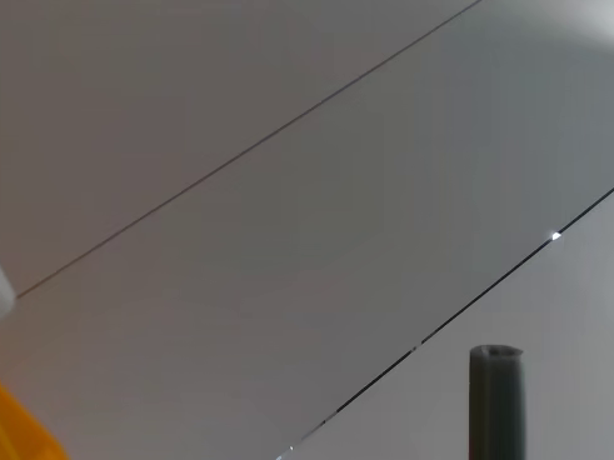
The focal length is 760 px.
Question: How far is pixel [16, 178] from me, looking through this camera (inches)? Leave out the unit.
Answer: 17.5

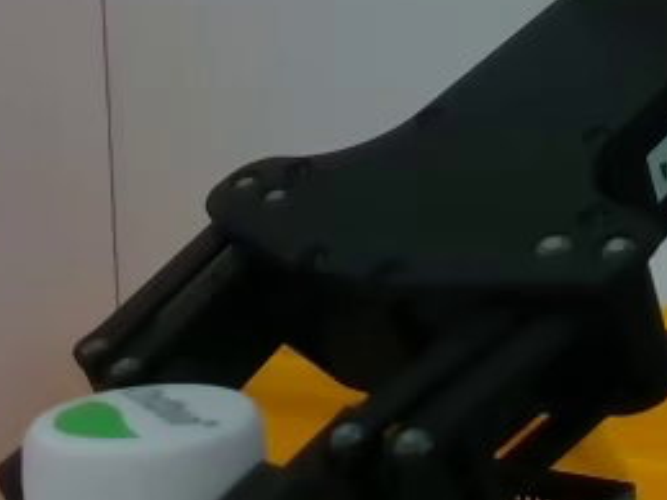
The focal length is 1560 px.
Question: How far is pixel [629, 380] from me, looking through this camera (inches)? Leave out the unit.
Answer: 9.2

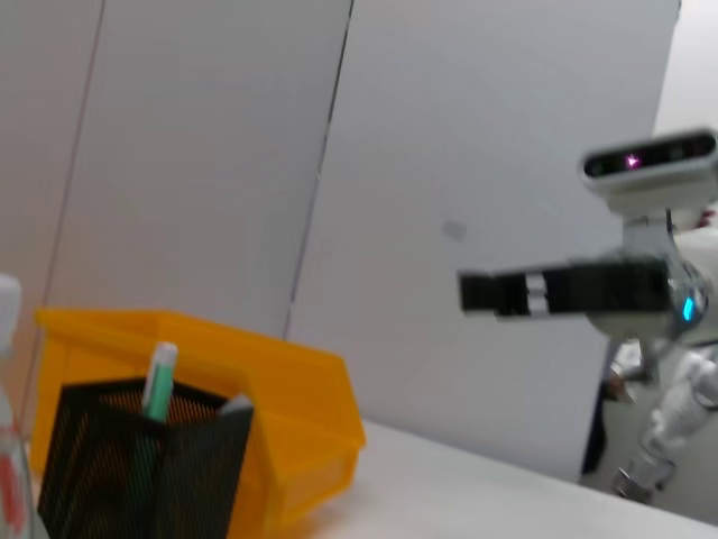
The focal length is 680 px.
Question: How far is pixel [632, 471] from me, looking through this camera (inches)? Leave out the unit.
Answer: 72.9

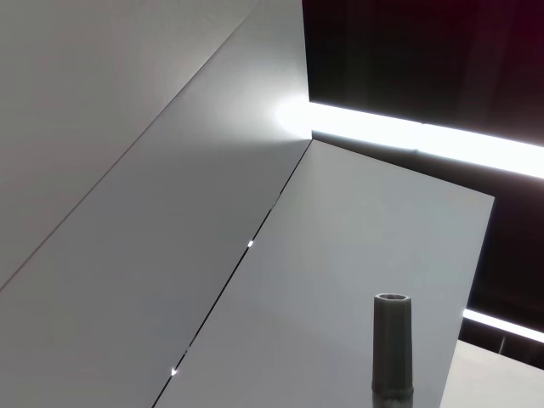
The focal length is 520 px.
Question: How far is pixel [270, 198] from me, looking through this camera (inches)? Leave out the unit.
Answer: 42.8

